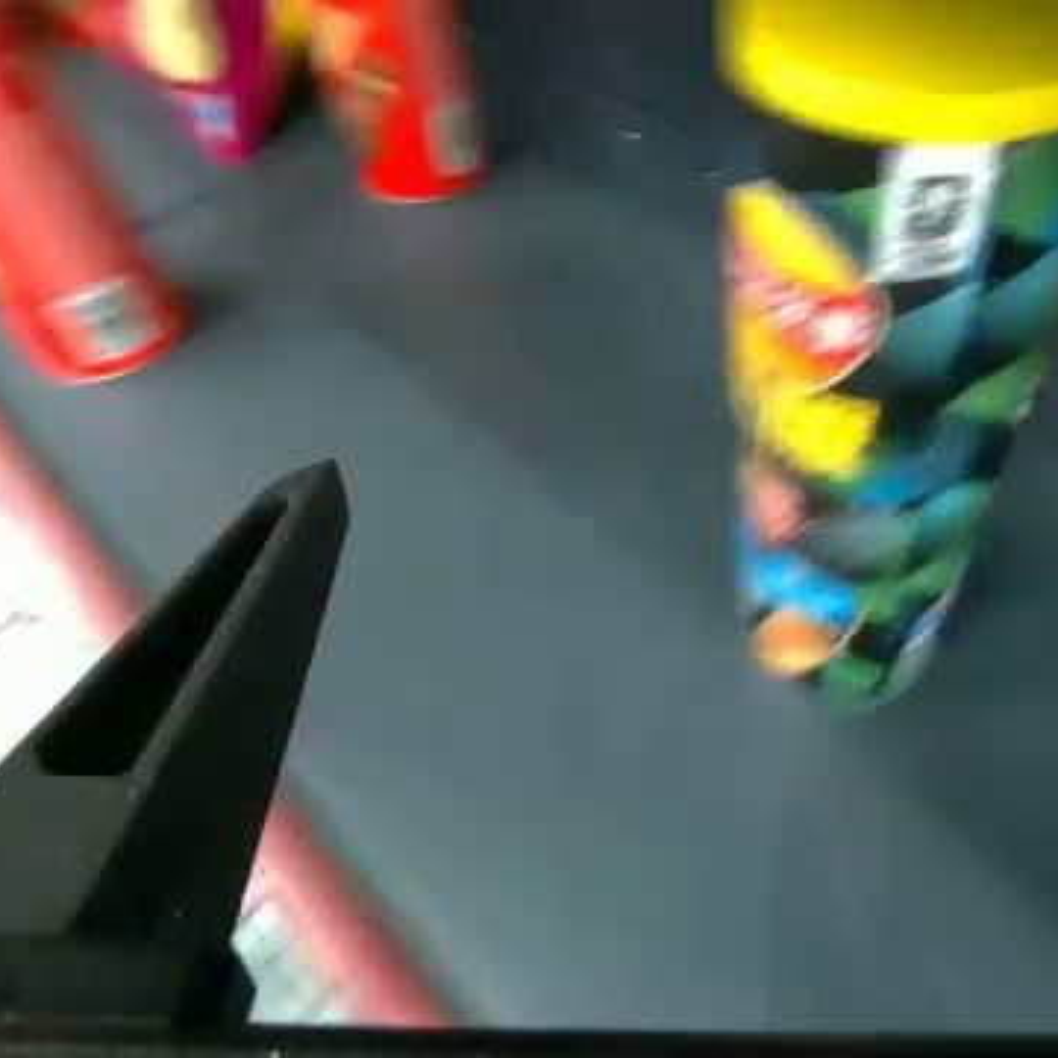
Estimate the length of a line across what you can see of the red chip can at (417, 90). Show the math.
Actual size ≈ 6.7 cm
Edge pixels: (332, 110), (467, 79)
Apparent size = √((467 − 332)² + (110 − 79)²) = 139 px
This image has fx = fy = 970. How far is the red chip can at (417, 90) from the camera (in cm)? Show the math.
Depth = focal length × actual size ÷ apparent size = 970 × 6.7 ÷ 139 = 46.8 cm
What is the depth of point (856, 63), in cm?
15.6
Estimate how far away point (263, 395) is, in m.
0.42
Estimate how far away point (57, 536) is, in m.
0.38
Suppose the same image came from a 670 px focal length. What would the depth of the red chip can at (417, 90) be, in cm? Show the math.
Depth = focal length × actual size ÷ apparent size = 670 × 6.7 ÷ 139 = 32.3 cm
